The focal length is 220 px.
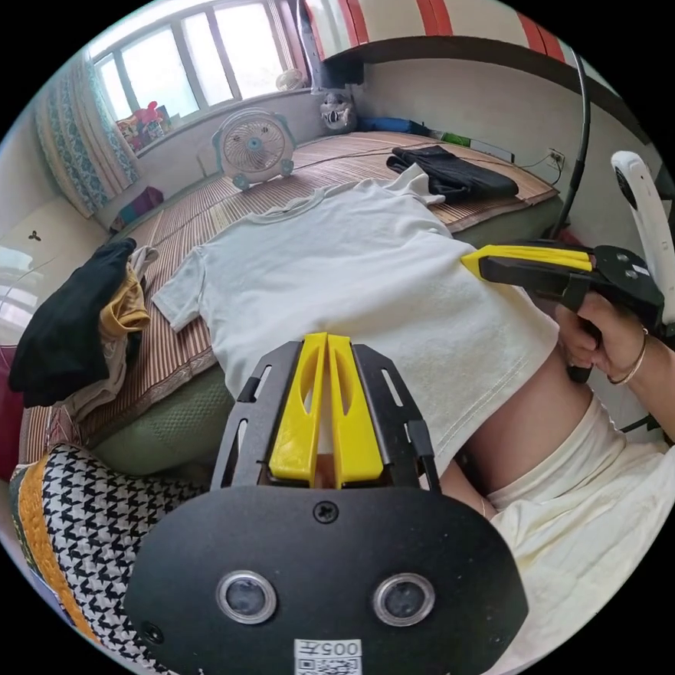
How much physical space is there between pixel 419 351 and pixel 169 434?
37.9 centimetres

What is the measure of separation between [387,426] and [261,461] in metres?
0.046

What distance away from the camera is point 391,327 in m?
0.201

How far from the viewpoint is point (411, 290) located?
20.4 centimetres

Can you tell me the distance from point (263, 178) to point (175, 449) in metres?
0.903

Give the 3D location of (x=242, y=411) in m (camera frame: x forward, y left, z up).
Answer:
(0.076, 0.037, -0.028)

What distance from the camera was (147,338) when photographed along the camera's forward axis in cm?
33.8

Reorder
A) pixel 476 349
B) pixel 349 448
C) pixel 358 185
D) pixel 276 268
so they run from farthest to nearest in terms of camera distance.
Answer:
pixel 358 185 > pixel 276 268 > pixel 476 349 > pixel 349 448

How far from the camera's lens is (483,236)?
1.299 ft

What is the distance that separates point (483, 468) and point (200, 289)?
1.713 ft

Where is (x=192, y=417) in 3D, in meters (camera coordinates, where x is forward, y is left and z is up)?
(0.274, 0.224, -0.121)

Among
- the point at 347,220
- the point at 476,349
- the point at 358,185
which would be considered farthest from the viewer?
the point at 358,185

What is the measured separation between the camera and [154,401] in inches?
10.29

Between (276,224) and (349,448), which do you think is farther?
(276,224)

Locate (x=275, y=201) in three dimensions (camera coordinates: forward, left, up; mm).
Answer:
(554, 179, 405)

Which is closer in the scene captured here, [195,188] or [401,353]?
[401,353]

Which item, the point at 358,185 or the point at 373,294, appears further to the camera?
the point at 358,185

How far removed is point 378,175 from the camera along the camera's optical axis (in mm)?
571

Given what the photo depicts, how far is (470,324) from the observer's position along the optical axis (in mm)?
195

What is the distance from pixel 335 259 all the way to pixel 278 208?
27.1cm

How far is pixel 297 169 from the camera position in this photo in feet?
2.408

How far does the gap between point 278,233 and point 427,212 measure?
12.78 inches

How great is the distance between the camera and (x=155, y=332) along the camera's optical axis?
1.118 ft
